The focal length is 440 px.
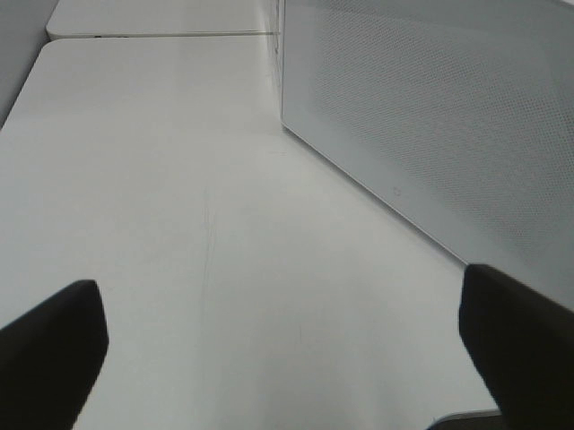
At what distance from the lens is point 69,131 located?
1.803ft

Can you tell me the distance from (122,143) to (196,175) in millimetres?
109

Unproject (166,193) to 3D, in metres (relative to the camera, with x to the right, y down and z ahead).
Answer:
(-0.129, -0.002, 0.481)

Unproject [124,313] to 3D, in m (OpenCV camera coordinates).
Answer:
(-0.140, 0.102, 0.387)

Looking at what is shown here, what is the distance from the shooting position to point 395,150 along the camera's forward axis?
42.1 centimetres

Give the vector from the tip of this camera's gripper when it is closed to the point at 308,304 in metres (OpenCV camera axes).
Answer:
(0.020, 0.065, 0.274)

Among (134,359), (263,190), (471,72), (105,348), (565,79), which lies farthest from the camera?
(263,190)

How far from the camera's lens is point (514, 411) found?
100 mm

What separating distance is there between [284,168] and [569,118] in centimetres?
29.1

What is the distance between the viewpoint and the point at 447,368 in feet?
1.17

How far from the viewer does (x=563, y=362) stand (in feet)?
0.27

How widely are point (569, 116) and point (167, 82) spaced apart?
497mm

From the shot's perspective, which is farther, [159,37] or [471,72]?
[159,37]

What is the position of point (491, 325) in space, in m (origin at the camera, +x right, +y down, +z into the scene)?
(0.049, 0.031, 0.107)

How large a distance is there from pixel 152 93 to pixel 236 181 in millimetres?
207

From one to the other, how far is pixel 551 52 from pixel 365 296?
0.24 m

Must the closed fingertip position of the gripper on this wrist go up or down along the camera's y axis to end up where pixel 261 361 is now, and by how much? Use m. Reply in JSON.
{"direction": "down", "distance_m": 0.103}

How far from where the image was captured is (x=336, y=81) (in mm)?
439

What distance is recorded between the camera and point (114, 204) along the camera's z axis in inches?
18.49

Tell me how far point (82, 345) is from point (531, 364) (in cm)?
10.1

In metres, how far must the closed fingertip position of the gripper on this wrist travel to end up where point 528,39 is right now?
0.26

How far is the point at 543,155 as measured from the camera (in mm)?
307

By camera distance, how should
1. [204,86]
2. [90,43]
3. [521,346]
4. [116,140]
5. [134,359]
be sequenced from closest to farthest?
[521,346] → [134,359] → [116,140] → [204,86] → [90,43]

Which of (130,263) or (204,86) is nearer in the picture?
(130,263)

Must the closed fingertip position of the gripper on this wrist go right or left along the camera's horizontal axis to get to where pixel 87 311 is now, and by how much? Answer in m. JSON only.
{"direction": "left", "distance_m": 0.049}

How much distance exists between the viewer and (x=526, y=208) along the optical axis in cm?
33.6

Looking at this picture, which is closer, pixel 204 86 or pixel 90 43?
pixel 204 86
